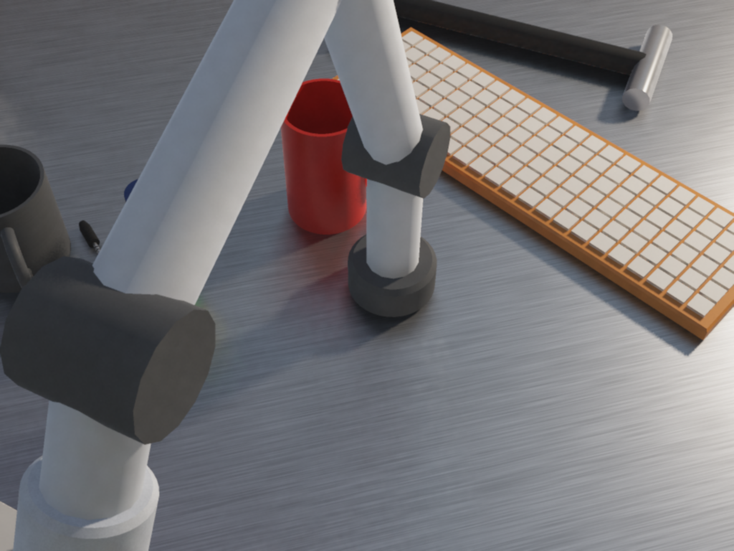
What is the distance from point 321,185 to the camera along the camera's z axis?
77.2cm

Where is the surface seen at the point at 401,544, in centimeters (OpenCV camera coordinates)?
(2.4, 18.4, 64.1)

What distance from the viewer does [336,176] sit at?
0.77m

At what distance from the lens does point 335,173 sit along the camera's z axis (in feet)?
2.50

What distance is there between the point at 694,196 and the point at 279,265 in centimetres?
37.1

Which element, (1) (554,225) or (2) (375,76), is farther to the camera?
(1) (554,225)

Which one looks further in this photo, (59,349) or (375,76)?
(375,76)

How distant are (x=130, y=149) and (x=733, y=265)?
1.808ft

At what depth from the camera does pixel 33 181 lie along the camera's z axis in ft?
2.58

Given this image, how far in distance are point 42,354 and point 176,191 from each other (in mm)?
79

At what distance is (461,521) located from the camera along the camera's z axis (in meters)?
0.65

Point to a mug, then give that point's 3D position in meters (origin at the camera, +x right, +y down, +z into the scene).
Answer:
(319,161), at (-0.038, -0.091, 0.751)

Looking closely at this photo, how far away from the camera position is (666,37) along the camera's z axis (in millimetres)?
958

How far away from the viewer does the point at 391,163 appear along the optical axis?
63.8cm

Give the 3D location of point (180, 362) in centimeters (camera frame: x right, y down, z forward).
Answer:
(-7.1, 3.3, 35.5)

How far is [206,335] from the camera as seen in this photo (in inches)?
14.48

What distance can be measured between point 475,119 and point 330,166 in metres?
0.20

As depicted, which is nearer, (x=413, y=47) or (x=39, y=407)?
(x=39, y=407)

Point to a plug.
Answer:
[89,235]
